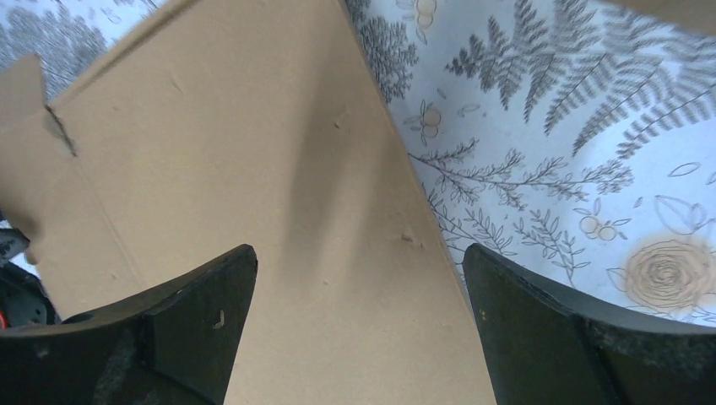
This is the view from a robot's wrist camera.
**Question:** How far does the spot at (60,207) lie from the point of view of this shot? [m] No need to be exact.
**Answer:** approximately 0.23 metres

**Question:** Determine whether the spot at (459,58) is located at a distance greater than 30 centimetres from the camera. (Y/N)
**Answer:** N

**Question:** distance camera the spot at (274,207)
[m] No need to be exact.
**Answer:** approximately 0.18 metres

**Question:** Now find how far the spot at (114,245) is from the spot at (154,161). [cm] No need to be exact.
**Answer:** approximately 7 centimetres

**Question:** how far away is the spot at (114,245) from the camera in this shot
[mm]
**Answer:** approximately 224 millimetres

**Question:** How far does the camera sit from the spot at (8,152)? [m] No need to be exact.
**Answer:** approximately 0.22 metres

